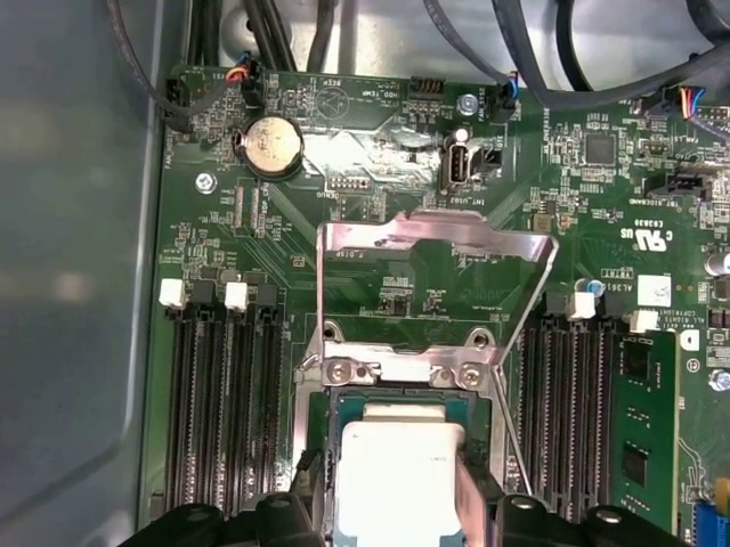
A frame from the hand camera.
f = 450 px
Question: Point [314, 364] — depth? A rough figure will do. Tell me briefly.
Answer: Point [314, 364] appears at a camera distance of 0.16 m.

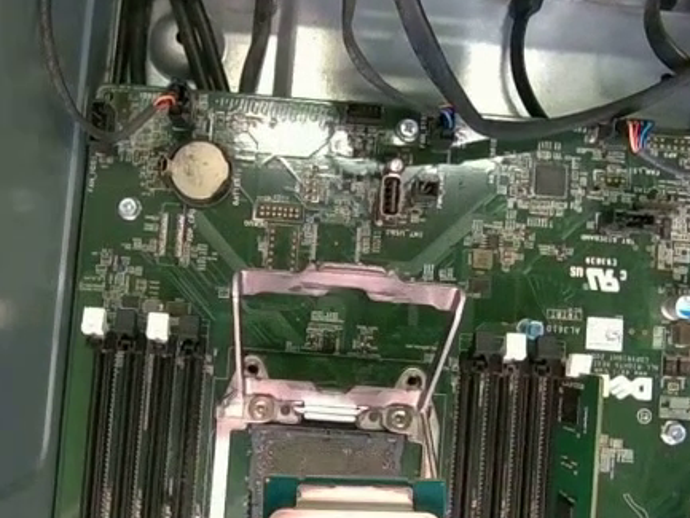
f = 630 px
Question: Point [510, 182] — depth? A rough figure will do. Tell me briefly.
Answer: Point [510, 182] appears at a camera distance of 0.23 m.

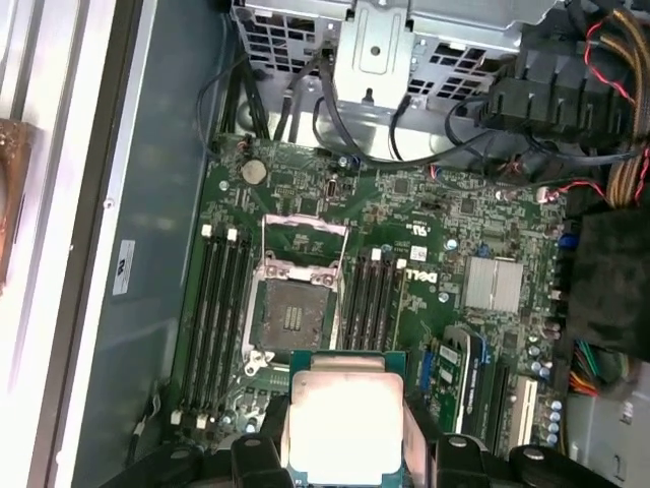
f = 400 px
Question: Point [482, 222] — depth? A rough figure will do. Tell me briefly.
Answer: Point [482, 222] appears at a camera distance of 0.34 m.

